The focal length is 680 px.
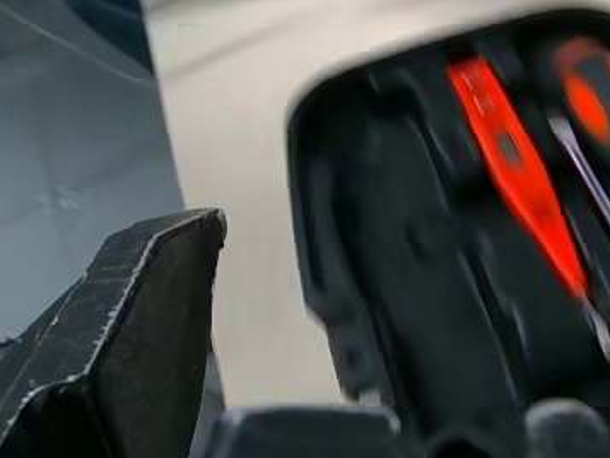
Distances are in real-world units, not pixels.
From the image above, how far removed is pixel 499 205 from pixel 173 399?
173mm

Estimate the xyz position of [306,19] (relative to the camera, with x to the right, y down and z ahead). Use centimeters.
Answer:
(0.1, -10.3, 33.1)

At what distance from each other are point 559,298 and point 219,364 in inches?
4.35

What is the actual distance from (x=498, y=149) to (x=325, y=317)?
8.6cm

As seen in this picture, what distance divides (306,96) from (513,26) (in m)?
0.087

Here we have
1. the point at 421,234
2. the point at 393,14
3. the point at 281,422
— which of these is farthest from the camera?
the point at 393,14

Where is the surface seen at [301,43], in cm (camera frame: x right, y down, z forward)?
(-0.1, -8.8, 32.1)

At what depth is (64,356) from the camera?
0.208ft

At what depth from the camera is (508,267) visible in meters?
0.205

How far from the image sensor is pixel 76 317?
0.068m

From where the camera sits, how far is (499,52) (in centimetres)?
25.8

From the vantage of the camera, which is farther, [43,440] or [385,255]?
[385,255]

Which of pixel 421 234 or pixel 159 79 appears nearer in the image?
pixel 421 234

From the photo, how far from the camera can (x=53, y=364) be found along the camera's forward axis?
0.207 ft

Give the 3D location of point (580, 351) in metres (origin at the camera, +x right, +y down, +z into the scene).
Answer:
(0.078, 0.035, 0.185)

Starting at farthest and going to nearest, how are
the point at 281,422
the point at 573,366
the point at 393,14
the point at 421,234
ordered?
1. the point at 393,14
2. the point at 421,234
3. the point at 573,366
4. the point at 281,422

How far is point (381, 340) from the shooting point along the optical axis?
7.80 inches

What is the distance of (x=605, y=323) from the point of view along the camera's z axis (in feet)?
0.612

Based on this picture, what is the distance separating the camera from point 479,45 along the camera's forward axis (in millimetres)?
260

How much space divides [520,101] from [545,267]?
7.8 cm

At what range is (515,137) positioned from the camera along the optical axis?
23.1 centimetres

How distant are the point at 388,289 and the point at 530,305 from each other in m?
0.046
